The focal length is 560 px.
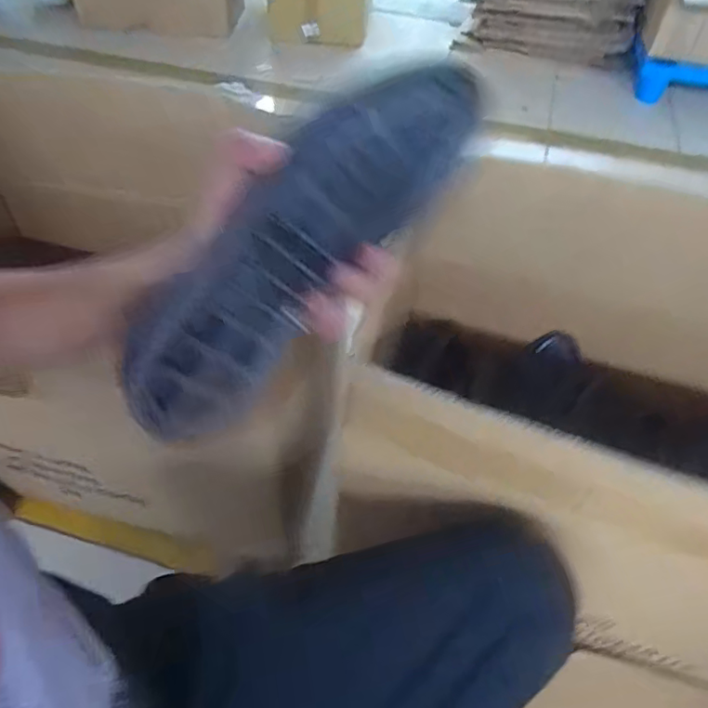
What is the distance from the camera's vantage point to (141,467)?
67.0 centimetres

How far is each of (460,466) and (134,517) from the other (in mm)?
521

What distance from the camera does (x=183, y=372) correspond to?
29.5cm

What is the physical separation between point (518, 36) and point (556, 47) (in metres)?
0.148

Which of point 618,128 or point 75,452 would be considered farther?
point 618,128

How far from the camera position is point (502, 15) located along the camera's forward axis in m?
2.150

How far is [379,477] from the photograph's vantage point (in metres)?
0.559

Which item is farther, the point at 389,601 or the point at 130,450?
the point at 130,450

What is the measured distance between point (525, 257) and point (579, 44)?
1.742 metres

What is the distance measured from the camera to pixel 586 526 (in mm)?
471

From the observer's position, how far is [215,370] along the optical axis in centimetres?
30.3

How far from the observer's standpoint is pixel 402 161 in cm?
32.9

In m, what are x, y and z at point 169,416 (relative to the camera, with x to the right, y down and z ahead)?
(-0.101, 0.034, 0.305)

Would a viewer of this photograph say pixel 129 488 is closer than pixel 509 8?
Yes

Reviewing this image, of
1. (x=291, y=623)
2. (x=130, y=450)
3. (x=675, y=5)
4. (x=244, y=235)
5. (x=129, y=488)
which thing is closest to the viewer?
(x=244, y=235)

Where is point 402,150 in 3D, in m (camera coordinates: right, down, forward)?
(0.028, -0.119, 0.324)

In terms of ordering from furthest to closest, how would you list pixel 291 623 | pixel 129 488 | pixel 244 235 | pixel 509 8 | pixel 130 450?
pixel 509 8
pixel 129 488
pixel 130 450
pixel 291 623
pixel 244 235

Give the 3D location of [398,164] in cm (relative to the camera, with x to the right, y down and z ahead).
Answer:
(2.6, -11.2, 33.0)

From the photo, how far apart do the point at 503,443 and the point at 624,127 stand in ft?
6.783

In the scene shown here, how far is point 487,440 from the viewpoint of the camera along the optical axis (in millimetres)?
431

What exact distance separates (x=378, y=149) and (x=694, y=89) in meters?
2.207

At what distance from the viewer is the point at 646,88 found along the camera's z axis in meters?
1.954

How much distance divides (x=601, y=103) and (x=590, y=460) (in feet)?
6.680
